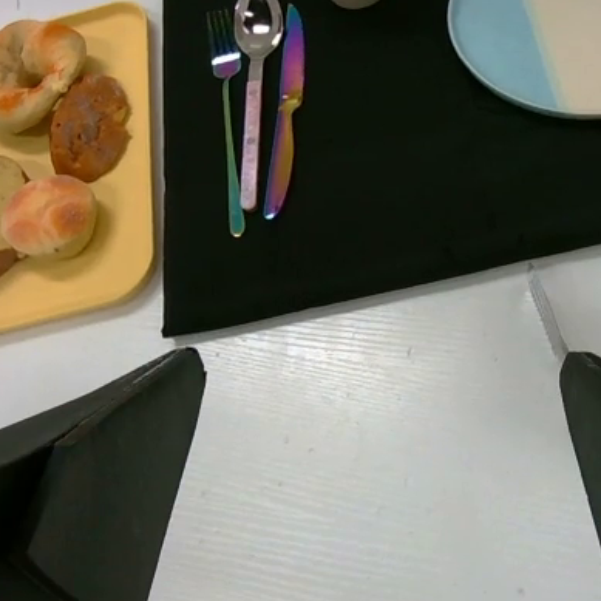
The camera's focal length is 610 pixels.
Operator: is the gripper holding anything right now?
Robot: no, nothing
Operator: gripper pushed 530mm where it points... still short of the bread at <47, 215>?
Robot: no
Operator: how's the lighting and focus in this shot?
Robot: It's brightly lit with some glare on the white table, and a little soft but clear enough to make things out.
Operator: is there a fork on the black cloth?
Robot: yes, there is
